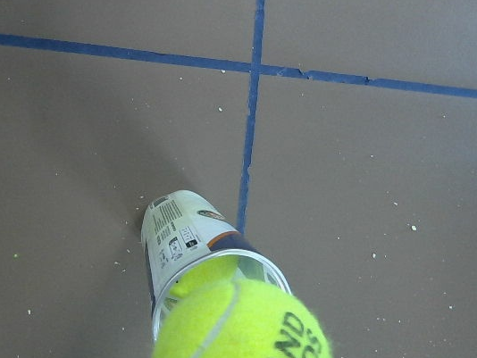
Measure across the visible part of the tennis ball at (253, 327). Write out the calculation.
Actual span ≈ 5.8 cm
Edges: (162, 327), (321, 327)
Span in pixels = 321 - 162 = 159 px
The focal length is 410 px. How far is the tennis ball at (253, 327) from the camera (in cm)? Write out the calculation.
Distance = focal length × actual span / span in pixels = 410 × 5.8 / 159 = 15.0 cm
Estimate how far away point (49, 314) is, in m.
0.408
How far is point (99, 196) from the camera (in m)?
0.404
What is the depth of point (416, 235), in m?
0.484
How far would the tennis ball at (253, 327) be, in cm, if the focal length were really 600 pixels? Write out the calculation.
Distance = focal length × actual span / span in pixels = 600 × 5.8 / 159 = 21.9 cm
